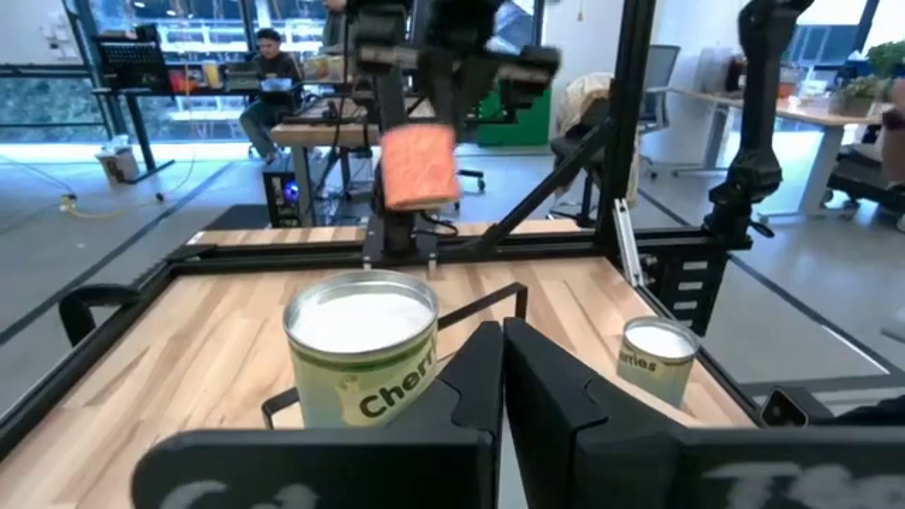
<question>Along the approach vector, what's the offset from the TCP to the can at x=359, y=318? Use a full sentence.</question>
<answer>In the gripper's forward direction, the gap from the tips to the can at x=359, y=318 measures 7.9 cm.</answer>
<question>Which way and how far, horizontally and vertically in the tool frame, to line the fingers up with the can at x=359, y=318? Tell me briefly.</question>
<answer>Shift 5.2 cm to the left and 3.6 cm down.</answer>
